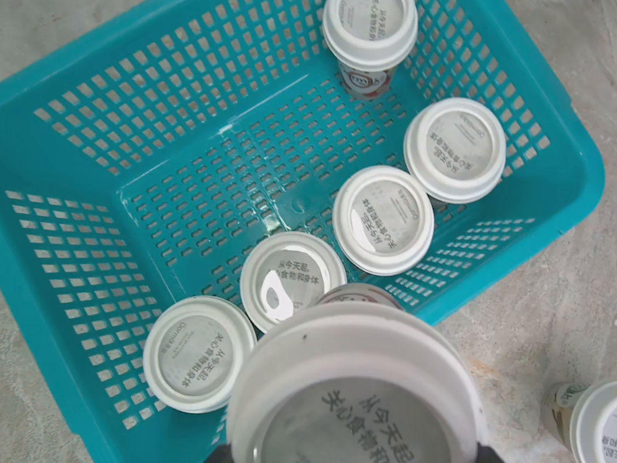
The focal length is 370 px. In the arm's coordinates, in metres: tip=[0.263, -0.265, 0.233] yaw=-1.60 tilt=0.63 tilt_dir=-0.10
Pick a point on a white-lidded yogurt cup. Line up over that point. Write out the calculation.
White-lidded yogurt cup: at (354, 395)
Spot straight below the gripper: (359, 457)
Gap right in the image ≈ -0.001 m
Gap up in the image ≈ 0.016 m
Image right, in the arm's axes = (cos(yaw), sin(yaw)) = (cos(-1.60), sin(-1.60)) = (-0.029, -1.000)
Image up, in the arm's axes = (-sin(yaw), cos(yaw)) = (1.000, -0.029)
Move = gap right * image right + gap up * image up = -0.001 * (-0.029, -1.000) + 0.016 * (1.000, -0.029) = (0.016, 0.001) m
Target = tip + move = (0.263, -0.265) + (0.016, 0.001) = (0.279, -0.264) m
Distance to move = sqrt(0.016^2 + 0.001^2) = 0.016 m
Lined up to begin with (within 0.02 m)? 0.016 < 0.02, so yes
